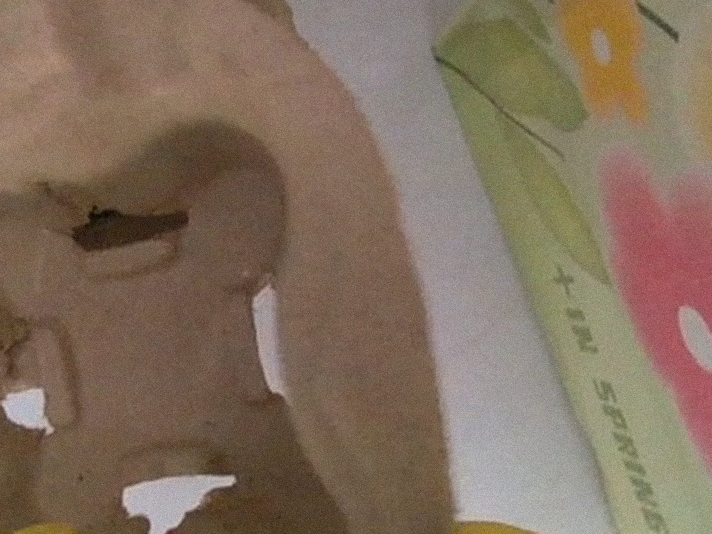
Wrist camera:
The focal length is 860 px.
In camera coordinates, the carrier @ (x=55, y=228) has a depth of 4.9 inches.
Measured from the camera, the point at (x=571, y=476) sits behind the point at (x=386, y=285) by 5.8 inches.
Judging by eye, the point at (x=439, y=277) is 9.6 inches from the camera.
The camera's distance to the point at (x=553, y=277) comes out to 8.5 inches.
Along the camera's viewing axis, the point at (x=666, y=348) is 6.6 inches out.
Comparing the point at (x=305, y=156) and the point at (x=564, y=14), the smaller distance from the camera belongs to the point at (x=305, y=156).
